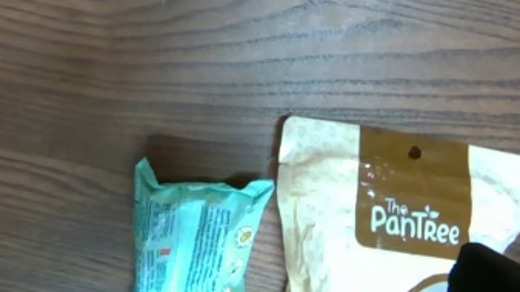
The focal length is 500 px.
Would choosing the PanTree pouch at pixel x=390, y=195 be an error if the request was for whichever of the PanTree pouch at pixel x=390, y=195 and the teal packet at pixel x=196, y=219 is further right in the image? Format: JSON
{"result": "no"}
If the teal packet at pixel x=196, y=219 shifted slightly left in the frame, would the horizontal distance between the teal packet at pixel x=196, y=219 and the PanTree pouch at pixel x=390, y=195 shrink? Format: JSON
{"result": "no"}
